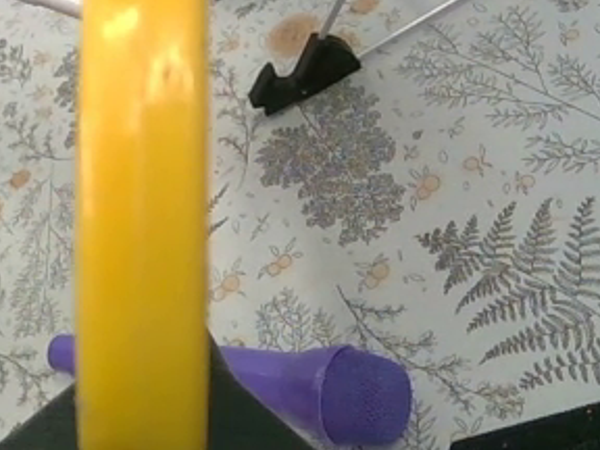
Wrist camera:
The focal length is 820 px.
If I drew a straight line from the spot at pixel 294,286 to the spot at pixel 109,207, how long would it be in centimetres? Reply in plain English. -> The distance of the spot at pixel 294,286 from the spot at pixel 109,207 is about 43.0 centimetres.
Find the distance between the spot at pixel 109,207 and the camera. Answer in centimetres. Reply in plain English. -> Seen from the camera, the spot at pixel 109,207 lies at a depth of 5.8 centimetres.
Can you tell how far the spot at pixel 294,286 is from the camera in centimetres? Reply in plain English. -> The distance from the camera to the spot at pixel 294,286 is 48.6 centimetres.
